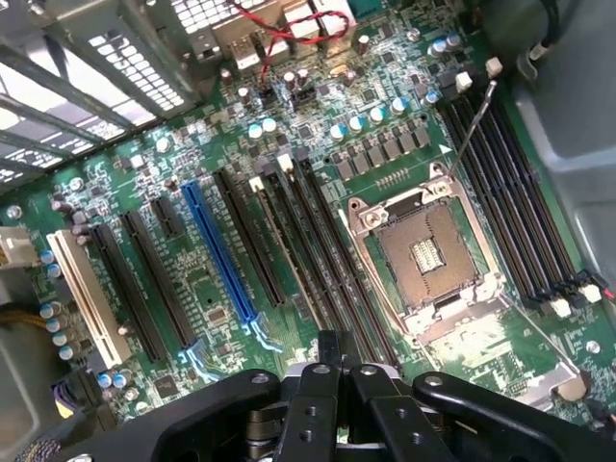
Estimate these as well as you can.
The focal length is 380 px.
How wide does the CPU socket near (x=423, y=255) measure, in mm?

77 mm

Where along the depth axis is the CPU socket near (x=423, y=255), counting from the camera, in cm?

23.7 cm

